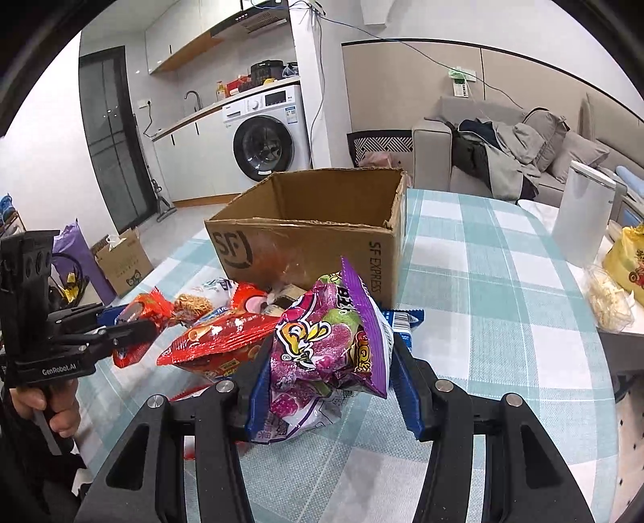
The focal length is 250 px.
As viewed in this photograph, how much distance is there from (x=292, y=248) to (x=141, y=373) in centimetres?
24.4

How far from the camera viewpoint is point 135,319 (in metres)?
0.197

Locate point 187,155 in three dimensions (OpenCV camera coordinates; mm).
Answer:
(-1444, -1220, 1914)

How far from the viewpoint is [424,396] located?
0.235 feet

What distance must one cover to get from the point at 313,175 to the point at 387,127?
2.061 meters

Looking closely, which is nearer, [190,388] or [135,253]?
[190,388]

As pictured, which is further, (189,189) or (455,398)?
(189,189)

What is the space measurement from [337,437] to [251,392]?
0.130m

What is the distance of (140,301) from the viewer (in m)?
0.216

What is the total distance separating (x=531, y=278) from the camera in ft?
0.886

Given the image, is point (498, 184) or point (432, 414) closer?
point (432, 414)

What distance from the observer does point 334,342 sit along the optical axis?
104 millimetres

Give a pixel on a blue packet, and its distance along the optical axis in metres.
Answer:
[403, 322], 0.212 metres

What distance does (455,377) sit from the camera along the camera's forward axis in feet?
0.625

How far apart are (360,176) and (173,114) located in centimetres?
307.8

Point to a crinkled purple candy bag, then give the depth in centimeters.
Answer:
(334,342), 10.3 centimeters

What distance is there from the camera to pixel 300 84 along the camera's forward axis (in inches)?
51.50

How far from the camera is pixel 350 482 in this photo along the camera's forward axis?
135 mm

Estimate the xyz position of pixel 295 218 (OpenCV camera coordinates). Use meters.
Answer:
(-0.064, -0.101, 0.406)
